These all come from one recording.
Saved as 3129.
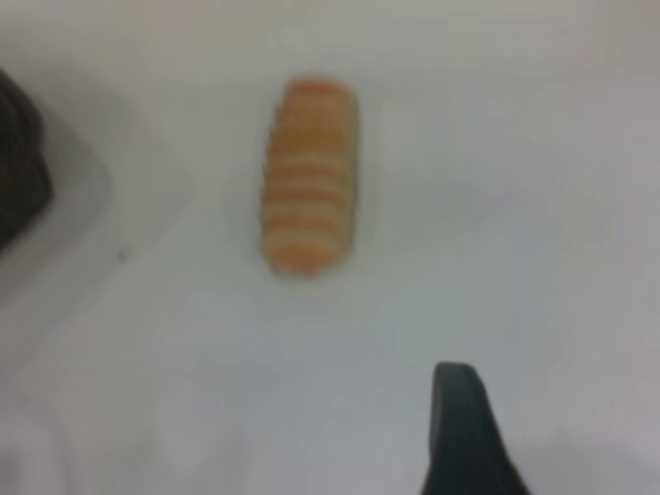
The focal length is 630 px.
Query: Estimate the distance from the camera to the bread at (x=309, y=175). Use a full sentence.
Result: The bread at (x=309, y=175) is at a depth of 41 centimetres.
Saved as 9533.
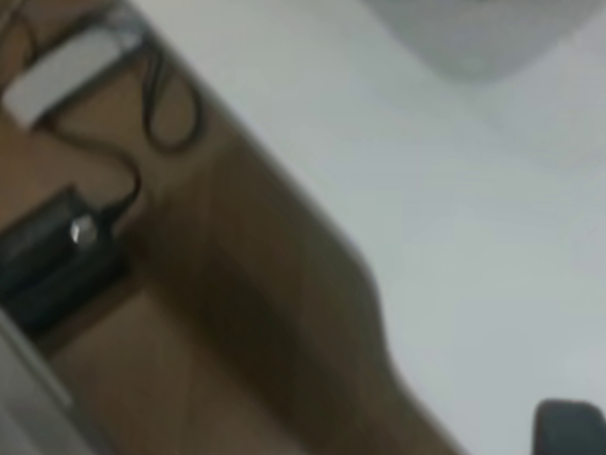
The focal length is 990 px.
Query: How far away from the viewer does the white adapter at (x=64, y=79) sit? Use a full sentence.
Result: Relative to the camera, the white adapter at (x=64, y=79) sits at a depth of 149 centimetres.
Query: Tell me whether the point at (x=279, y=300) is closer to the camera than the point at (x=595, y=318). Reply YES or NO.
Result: NO
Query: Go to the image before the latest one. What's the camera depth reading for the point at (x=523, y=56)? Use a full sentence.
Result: The photo places the point at (x=523, y=56) at a depth of 47 centimetres.
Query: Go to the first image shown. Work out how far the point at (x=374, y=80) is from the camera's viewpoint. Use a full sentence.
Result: From where the picture was taken, the point at (x=374, y=80) is about 48 centimetres away.
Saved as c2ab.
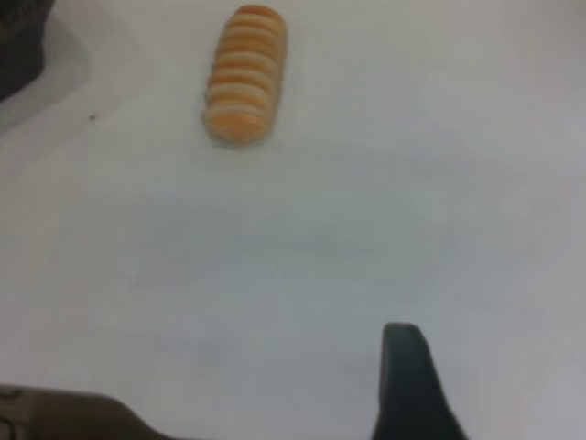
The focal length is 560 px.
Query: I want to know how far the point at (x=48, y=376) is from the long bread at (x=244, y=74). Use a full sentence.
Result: The point at (x=48, y=376) and the long bread at (x=244, y=74) sit about 29 centimetres from each other.
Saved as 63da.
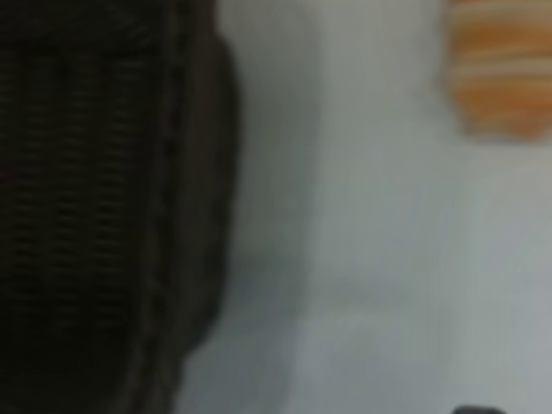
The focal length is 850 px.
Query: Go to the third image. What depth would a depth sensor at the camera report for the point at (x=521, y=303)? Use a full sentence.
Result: From the lens, the point at (x=521, y=303) is about 44 centimetres away.
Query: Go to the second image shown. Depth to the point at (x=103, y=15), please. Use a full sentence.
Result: The point at (x=103, y=15) lies at roughly 153 centimetres from the camera.
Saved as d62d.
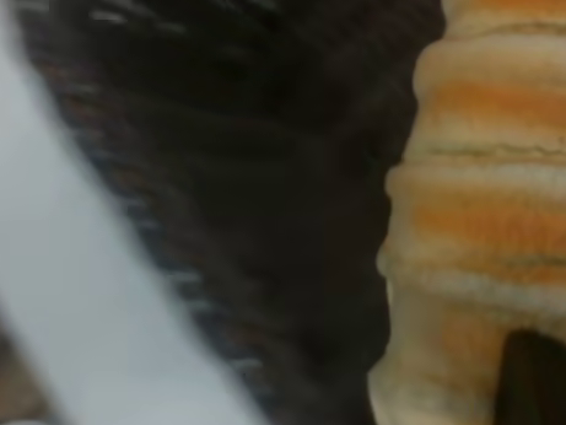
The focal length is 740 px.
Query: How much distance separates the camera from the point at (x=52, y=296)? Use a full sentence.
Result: The distance between the lens and the point at (x=52, y=296) is 29 centimetres.
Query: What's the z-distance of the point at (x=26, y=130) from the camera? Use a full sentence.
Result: Relative to the camera, the point at (x=26, y=130) sits at a depth of 31 centimetres.
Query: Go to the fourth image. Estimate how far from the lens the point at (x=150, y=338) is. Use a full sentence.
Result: Measured from the camera, the point at (x=150, y=338) is 27 centimetres away.
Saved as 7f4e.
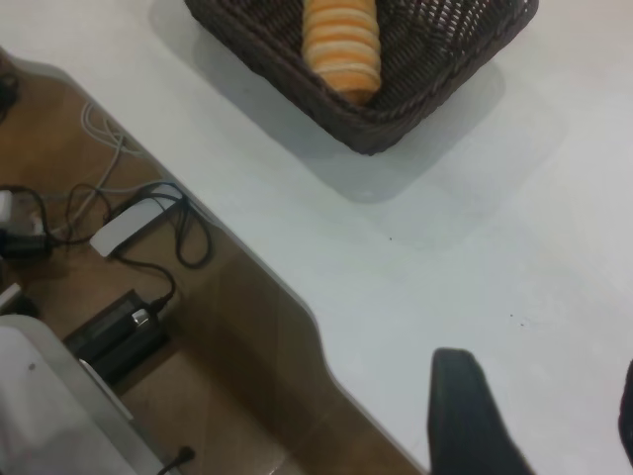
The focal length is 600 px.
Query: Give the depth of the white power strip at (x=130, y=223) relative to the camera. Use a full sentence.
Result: In camera coordinates, the white power strip at (x=130, y=223) has a depth of 150 centimetres.
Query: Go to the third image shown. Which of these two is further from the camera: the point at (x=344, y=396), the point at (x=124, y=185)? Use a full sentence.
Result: In terms of distance to the camera, between the point at (x=344, y=396) and the point at (x=124, y=185) the larger belongs to the point at (x=124, y=185).
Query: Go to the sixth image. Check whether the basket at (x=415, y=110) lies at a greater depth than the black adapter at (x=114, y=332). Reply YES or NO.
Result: NO
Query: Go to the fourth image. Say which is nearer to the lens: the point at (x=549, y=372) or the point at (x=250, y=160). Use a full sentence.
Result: The point at (x=549, y=372) and the point at (x=250, y=160) differ in depth, and the closer of them is the point at (x=549, y=372).
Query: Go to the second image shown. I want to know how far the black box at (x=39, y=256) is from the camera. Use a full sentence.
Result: Relative to the camera, the black box at (x=39, y=256) sits at a depth of 132 centimetres.
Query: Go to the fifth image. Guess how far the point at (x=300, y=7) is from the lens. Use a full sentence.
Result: As far as I can tell, the point at (x=300, y=7) is 28 centimetres from the camera.
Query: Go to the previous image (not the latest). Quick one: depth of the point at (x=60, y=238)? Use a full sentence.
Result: In camera coordinates, the point at (x=60, y=238) has a depth of 29 centimetres.
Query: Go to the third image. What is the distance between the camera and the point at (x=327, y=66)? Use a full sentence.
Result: The photo places the point at (x=327, y=66) at a depth of 55 centimetres.
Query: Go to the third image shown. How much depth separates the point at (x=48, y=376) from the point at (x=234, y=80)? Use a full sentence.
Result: The front-to-back separation from the point at (x=48, y=376) back to the point at (x=234, y=80) is 8 centimetres.
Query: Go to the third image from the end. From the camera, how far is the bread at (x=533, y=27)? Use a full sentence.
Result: From the lens, the bread at (x=533, y=27) is about 29 centimetres away.
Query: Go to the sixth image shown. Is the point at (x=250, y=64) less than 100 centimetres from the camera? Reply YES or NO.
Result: YES
